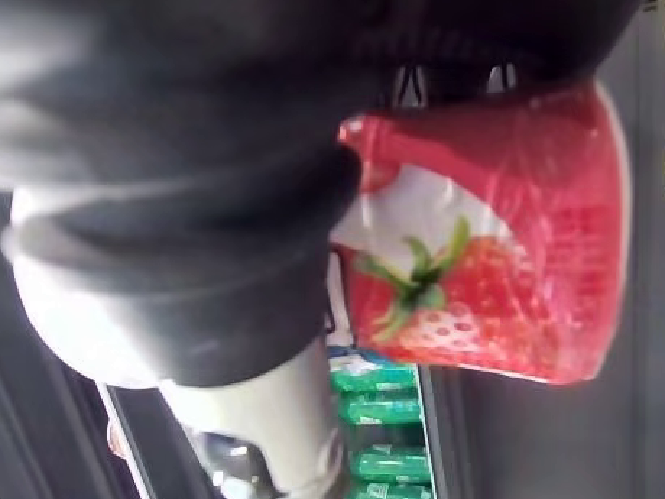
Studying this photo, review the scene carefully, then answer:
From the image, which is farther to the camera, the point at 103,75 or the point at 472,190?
the point at 472,190

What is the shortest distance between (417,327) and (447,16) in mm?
55

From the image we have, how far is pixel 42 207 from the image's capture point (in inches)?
2.46

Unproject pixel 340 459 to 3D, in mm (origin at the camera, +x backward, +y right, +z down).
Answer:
(-93, 2, 46)

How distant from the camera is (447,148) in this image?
0.081 m

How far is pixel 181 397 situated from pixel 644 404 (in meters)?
0.760

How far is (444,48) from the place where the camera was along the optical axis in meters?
0.071

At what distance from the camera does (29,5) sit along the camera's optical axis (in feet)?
0.144

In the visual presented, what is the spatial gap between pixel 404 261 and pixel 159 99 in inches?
2.04

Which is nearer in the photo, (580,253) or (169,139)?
(169,139)

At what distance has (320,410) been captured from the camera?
0.086m

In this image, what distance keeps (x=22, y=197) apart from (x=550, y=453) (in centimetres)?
83.4

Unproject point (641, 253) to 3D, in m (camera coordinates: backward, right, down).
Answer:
(-0.584, 0.437, 0.005)

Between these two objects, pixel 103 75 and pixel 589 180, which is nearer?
pixel 103 75

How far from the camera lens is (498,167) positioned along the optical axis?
7.8cm

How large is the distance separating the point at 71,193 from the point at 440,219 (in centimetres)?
5.8

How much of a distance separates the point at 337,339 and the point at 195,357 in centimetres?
3.1

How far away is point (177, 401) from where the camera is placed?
8.2 cm

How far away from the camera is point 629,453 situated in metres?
0.635

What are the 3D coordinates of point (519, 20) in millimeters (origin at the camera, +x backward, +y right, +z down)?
(-68, 29, -36)

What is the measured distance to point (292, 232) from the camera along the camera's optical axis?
6.5 centimetres
